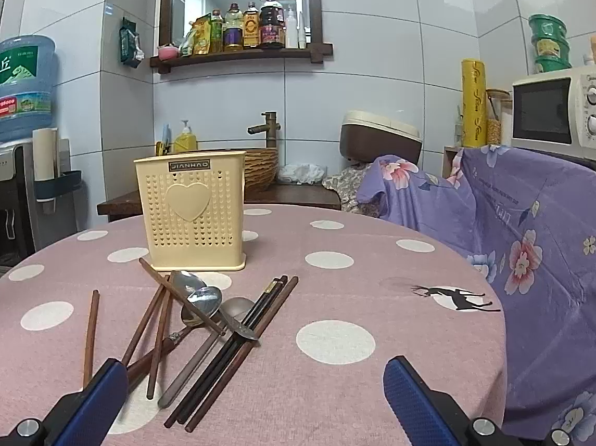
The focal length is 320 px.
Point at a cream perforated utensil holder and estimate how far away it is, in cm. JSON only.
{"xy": [192, 209], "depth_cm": 39.8}
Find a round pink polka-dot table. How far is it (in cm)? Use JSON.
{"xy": [359, 402], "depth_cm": 20.4}
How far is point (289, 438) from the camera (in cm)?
17.9
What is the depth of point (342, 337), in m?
0.280
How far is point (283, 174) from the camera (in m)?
1.228
